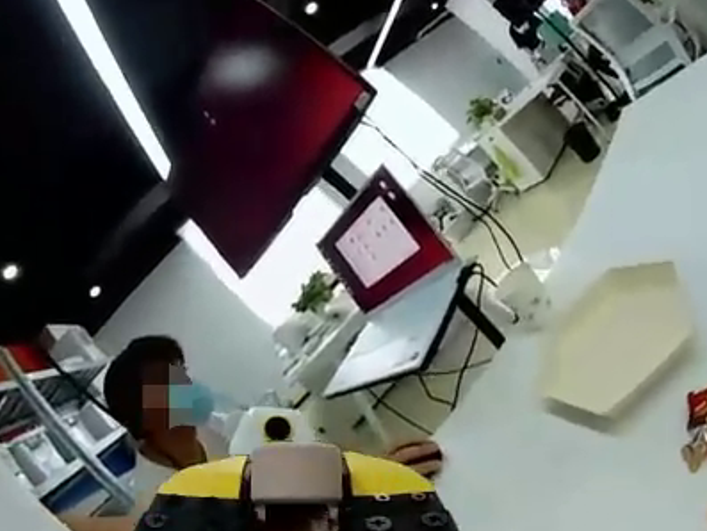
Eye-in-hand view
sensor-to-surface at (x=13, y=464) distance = 0.89 metres
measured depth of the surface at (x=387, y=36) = 4.89 metres
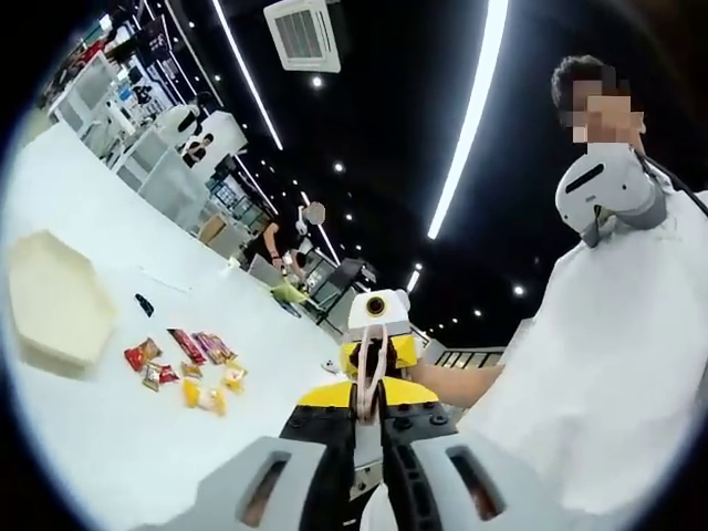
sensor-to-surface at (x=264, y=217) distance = 5.01 metres
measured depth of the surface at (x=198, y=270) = 0.72 metres
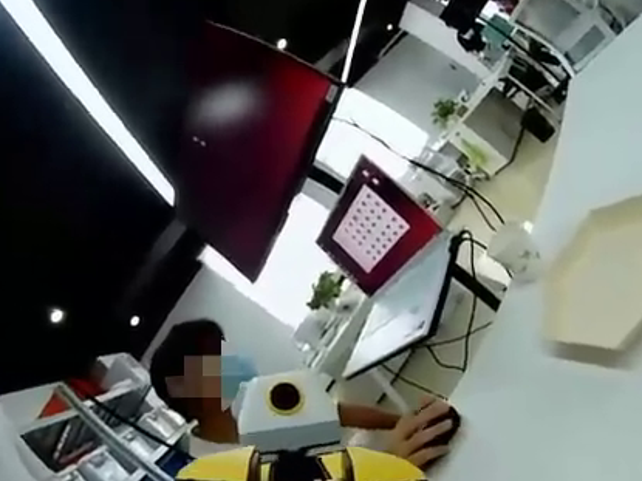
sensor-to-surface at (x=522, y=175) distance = 2.76 metres
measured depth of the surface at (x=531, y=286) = 0.44 metres
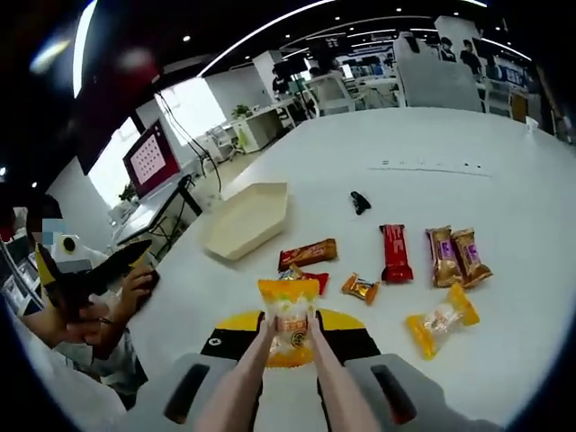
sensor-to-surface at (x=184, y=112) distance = 3.65 metres
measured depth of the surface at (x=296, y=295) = 0.14 metres
